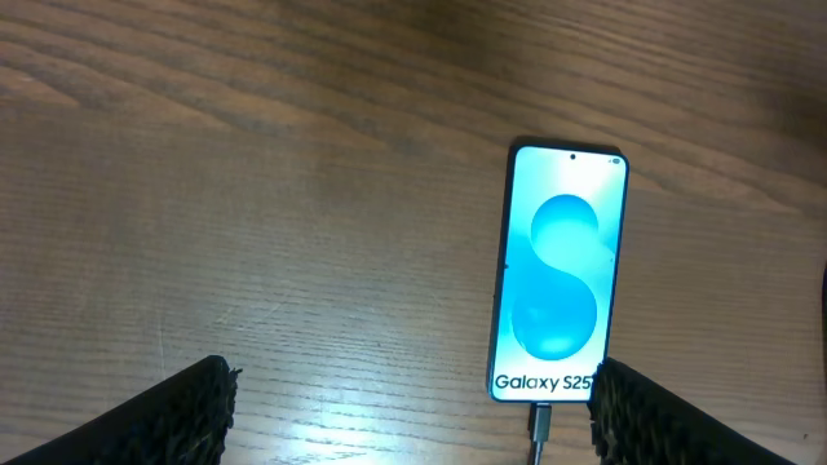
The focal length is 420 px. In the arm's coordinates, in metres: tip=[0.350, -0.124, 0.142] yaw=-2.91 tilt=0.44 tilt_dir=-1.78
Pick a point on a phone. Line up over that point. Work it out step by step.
Phone: at (566, 180)
Where the gripper would land: (362, 274)
Gap right in the picture ≈ 0.120 m
Gap up in the picture ≈ 0.057 m
Picture right, in the arm's axes = (cos(yaw), sin(yaw)) = (cos(-2.91), sin(-2.91)) = (-0.973, -0.230)
Picture up, in the arm's axes = (-sin(yaw), cos(yaw)) = (0.230, -0.973)
Move = gap right * picture right + gap up * picture up = 0.120 * (-0.973, -0.230) + 0.057 * (0.230, -0.973) = (-0.104, -0.083) m
New position = tip + move = (0.350, -0.124) + (-0.104, -0.083) = (0.246, -0.207) m
Distance to move = sqrt((-0.104)^2 + (-0.083)^2) = 0.133 m
Lined up to begin with (within 0.02 m)? 0.133 >= 0.02, so no
